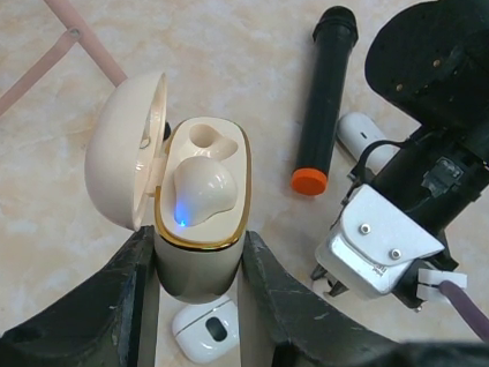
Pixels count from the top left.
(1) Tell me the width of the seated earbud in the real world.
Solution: 1.4 cm
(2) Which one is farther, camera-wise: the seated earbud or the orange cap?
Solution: the orange cap
